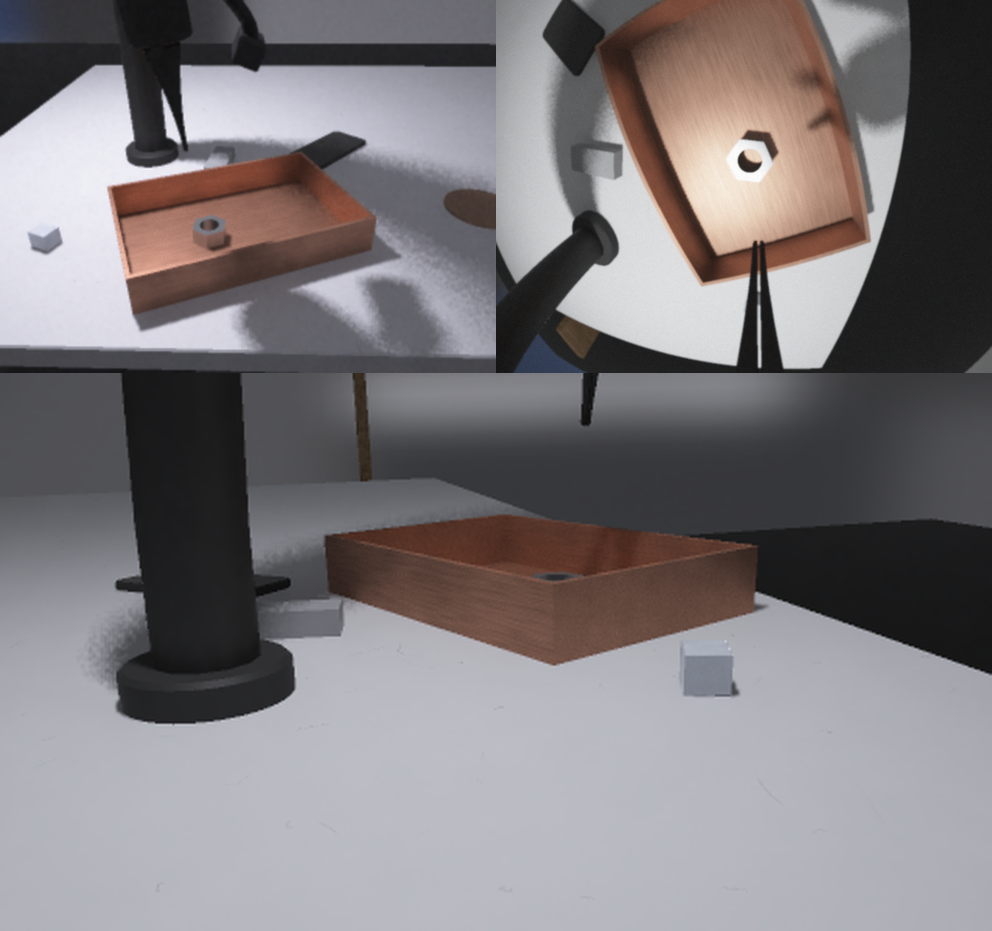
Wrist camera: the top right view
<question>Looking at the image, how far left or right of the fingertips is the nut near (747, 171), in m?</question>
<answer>Left: 0.010 m.</answer>
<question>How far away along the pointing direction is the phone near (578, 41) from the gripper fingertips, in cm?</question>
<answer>About 16.0 cm.</answer>
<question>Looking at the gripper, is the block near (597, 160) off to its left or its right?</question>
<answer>Left.</answer>
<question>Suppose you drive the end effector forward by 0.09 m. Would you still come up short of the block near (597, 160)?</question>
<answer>Yep.</answer>
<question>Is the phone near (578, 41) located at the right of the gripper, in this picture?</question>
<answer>Nope.</answer>
